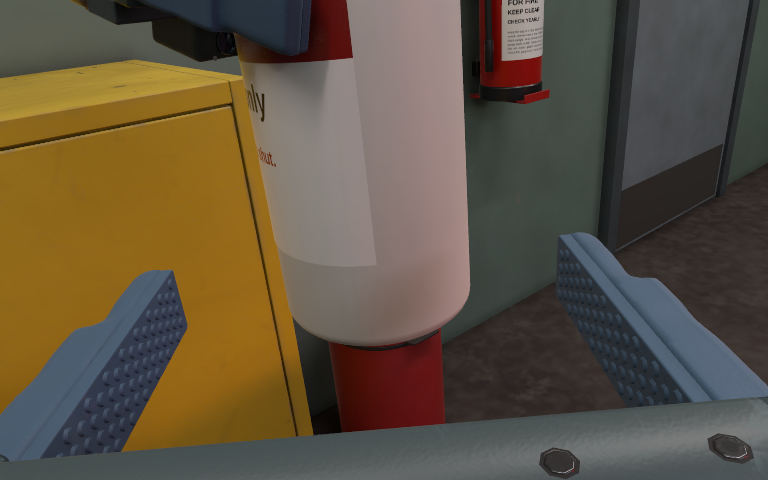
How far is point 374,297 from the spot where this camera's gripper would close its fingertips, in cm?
5.4

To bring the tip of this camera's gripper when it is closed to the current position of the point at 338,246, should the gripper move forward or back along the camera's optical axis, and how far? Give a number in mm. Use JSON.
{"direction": "forward", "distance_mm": 45}

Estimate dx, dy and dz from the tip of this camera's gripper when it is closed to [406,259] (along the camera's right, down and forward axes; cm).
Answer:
(1.3, -0.5, 4.9)

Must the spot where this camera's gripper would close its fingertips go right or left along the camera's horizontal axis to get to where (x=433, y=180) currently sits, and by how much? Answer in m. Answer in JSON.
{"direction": "right", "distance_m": 0.023}

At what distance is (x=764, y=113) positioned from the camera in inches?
102.92

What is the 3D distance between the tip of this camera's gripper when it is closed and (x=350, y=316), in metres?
0.061

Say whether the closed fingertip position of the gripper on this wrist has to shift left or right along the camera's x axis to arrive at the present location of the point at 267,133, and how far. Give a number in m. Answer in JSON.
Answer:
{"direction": "left", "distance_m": 0.038}

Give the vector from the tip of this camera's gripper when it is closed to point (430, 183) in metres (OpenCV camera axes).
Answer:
(0.022, -0.033, 0.042)

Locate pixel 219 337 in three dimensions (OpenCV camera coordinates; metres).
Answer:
(-0.197, 0.116, 0.663)

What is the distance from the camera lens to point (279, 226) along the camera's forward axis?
0.223 meters

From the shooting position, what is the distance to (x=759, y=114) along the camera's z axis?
2.582 metres

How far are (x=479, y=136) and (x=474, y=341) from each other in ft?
1.966

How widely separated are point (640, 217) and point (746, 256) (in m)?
0.370

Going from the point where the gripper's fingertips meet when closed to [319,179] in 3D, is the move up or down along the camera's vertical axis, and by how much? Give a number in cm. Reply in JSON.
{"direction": "up", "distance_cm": 3.4}

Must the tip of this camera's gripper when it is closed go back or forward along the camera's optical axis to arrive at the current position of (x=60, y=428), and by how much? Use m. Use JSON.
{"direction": "back", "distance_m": 0.062}

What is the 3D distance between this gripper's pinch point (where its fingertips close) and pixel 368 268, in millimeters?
48

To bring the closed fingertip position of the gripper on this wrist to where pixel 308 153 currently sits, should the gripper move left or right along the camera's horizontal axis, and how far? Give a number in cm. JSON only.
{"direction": "left", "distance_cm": 2.2}

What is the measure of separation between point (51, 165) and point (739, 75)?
2.539 meters

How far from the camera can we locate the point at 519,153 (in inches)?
63.33

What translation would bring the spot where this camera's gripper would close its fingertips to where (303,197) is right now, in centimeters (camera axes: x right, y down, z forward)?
(-2.5, -2.8, 4.1)
